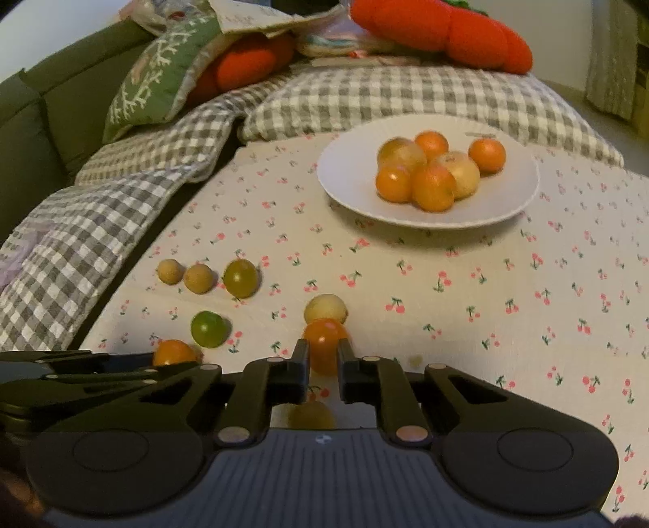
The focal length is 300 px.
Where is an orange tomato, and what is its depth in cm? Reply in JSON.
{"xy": [393, 180], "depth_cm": 23.2}
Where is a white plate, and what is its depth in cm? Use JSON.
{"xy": [348, 163], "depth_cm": 28.3}
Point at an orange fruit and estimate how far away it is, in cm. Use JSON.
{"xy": [487, 152], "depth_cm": 22.5}
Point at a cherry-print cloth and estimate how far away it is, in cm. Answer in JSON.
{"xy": [535, 303], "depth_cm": 17.7}
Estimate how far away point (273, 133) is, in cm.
41.5
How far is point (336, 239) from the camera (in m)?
0.261
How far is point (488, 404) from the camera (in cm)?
6.2
